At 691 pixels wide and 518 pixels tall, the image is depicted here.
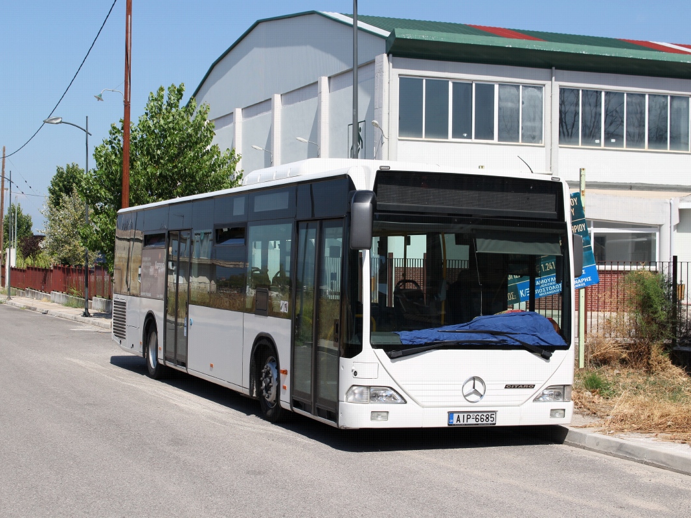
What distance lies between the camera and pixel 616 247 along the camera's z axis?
3451cm

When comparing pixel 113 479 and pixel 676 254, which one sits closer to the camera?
pixel 113 479

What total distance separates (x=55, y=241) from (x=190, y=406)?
4419 cm

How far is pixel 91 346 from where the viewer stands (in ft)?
69.3

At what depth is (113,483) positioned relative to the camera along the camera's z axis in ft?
22.5

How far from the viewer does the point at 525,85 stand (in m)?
32.5

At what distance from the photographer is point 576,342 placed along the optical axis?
14490 mm

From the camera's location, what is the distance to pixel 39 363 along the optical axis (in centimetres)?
1641

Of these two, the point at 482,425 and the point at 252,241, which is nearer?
the point at 482,425

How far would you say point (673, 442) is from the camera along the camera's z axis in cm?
853

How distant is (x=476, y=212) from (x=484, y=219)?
0.12 metres

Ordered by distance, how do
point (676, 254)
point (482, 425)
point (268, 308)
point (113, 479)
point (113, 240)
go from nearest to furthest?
point (113, 479)
point (482, 425)
point (268, 308)
point (113, 240)
point (676, 254)

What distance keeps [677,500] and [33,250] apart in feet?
228

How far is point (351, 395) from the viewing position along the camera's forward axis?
323 inches

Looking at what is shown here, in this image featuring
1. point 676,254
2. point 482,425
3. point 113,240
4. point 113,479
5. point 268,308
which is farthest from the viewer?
point 676,254

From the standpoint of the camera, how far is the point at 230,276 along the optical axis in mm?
11431

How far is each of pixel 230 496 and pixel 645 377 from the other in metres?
8.21

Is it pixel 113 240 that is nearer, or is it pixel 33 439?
pixel 33 439

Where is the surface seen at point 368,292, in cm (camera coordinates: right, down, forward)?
(22, 33, 815)

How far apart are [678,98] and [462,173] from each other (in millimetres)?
29622

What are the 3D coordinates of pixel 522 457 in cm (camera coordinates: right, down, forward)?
(175, 195, 839)

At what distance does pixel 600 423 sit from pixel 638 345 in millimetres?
4716

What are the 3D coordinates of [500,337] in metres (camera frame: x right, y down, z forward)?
(1.57, 0.79, 8.60)
